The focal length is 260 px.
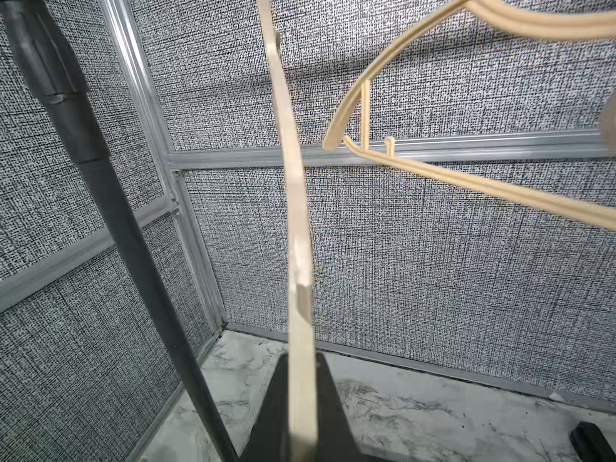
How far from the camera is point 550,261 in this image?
1.488ft

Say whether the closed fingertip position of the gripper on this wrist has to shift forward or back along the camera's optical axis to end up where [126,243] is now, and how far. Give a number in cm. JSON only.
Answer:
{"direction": "forward", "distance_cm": 12.3}

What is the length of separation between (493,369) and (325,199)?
50.6 centimetres

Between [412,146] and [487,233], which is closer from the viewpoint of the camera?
[412,146]

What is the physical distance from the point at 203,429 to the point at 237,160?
533mm

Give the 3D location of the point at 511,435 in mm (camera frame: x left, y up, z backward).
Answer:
(-372, -347, -489)

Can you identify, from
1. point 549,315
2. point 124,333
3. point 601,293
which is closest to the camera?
point 601,293

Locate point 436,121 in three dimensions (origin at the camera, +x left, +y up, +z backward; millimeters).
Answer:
(-202, 162, -409)

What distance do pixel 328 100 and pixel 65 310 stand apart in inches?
22.41

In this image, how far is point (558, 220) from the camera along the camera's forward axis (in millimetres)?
421

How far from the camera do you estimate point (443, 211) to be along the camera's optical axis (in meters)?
0.468

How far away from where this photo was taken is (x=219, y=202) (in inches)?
24.23

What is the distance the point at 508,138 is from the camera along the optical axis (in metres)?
0.374

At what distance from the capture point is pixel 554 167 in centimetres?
39.1

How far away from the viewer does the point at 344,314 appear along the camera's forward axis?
648 millimetres

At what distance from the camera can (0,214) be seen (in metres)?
0.356

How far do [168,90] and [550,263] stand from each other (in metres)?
0.785

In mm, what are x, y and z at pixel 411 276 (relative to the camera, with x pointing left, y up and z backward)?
(-215, -87, -546)

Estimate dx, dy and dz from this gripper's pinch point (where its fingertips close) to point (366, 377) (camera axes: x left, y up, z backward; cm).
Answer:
(-13.5, -26.6, -50.8)

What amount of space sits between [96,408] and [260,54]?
0.694 metres

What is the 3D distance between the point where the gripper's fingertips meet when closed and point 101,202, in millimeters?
207

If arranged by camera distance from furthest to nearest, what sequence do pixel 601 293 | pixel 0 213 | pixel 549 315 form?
pixel 549 315 → pixel 601 293 → pixel 0 213

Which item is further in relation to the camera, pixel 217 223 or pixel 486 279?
pixel 217 223

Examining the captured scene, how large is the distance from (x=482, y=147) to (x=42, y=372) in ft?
2.539

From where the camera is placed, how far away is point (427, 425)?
0.516 meters

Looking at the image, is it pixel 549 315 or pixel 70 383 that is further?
pixel 549 315

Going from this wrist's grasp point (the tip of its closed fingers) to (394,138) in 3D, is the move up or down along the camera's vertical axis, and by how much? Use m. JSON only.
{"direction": "up", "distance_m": 0.193}
